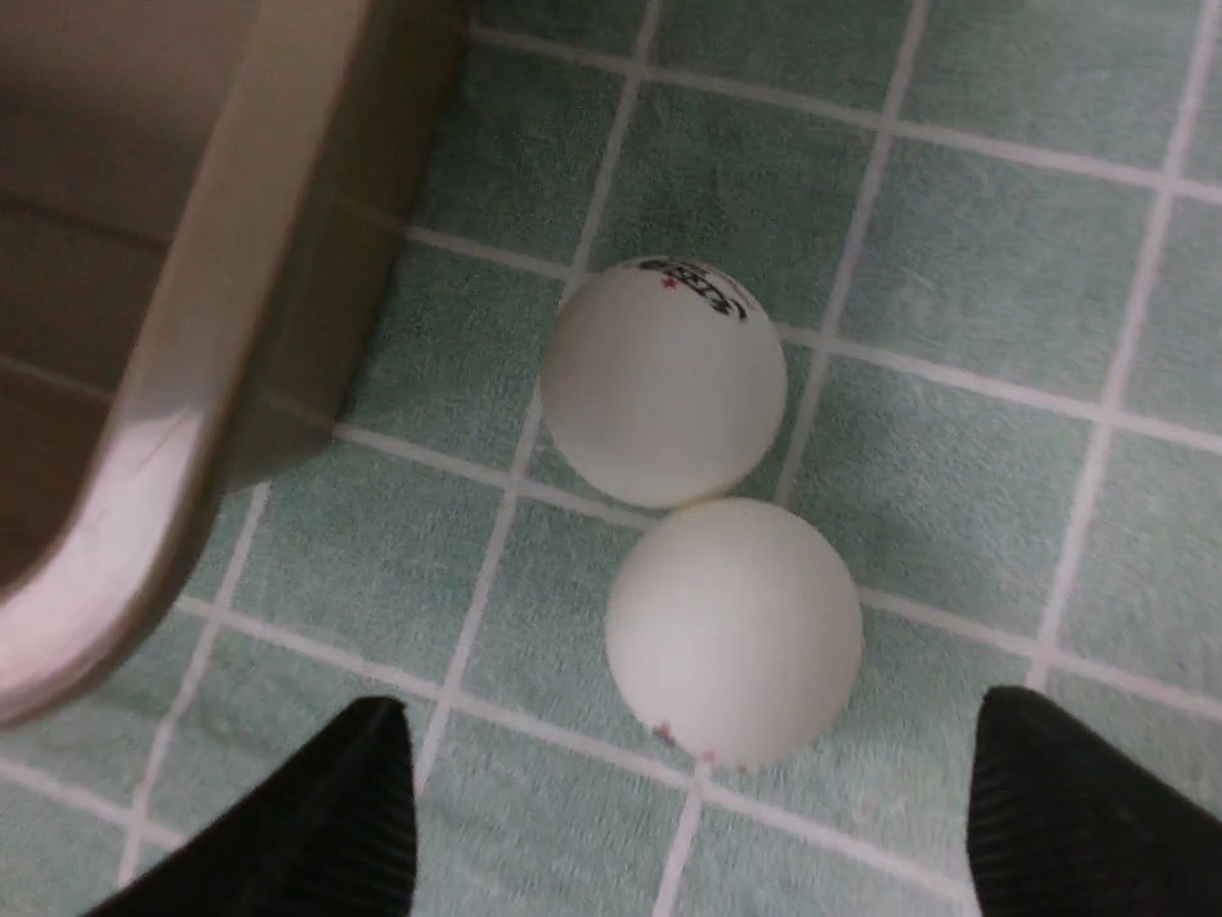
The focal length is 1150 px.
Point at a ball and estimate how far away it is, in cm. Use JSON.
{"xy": [735, 613], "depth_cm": 17.8}
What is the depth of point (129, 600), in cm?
13.0
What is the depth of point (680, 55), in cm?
22.9
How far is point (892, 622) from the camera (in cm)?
20.8
